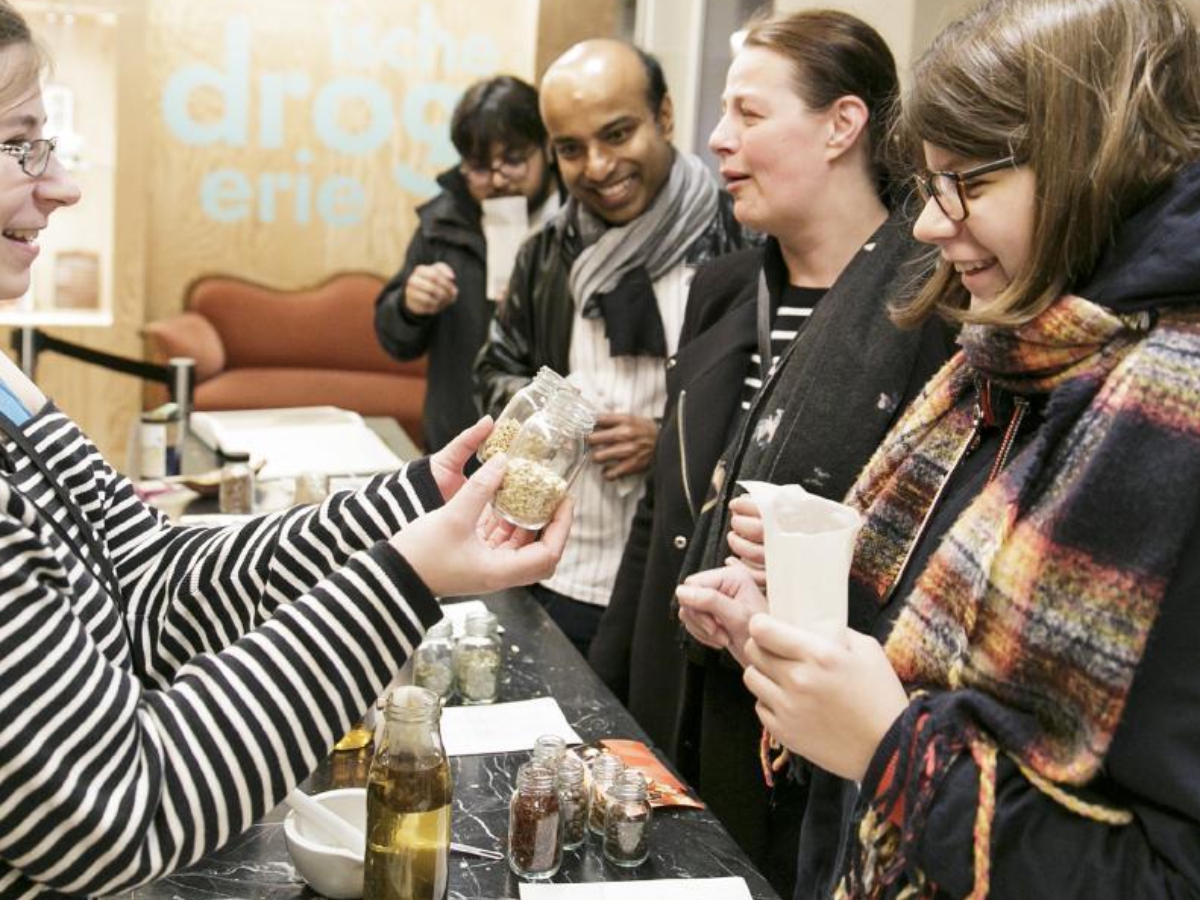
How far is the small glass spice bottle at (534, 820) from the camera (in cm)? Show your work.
Endpoints: (534, 760), (534, 882)
Actual size ≈ 12.7 cm
Size in the image = 882 - 760 = 122 px
Focal length ≈ 1240 px
Distance = focal length * actual size / size in the image = 1240 * 12.7 / 122 = 129.1 cm
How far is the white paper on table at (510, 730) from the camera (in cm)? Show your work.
Endpoints: (441, 737), (570, 724)
Actual size ≈ 17.1 cm
Size in the image = sqrt((570 - 441)^2 + (737 - 724)^2) = 130 px
Distance = focal length * actual size / size in the image = 1240 * 17.1 / 130 = 163.1 cm
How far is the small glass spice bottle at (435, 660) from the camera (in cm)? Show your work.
Endpoints: (446, 619), (446, 701)
Actual size ≈ 11.3 cm
Size in the image = 701 - 619 = 82 px
Distance = focal length * actual size / size in the image = 1240 * 11.3 / 82 = 170.9 cm
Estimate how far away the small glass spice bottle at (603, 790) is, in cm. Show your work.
Endpoints: (613, 755), (590, 831)
Actual size ≈ 8.8 cm
Size in the image = sqrt((613 - 590)^2 + (831 - 755)^2) = 79 px
Distance = focal length * actual size / size in the image = 1240 * 8.8 / 79 = 138.1 cm
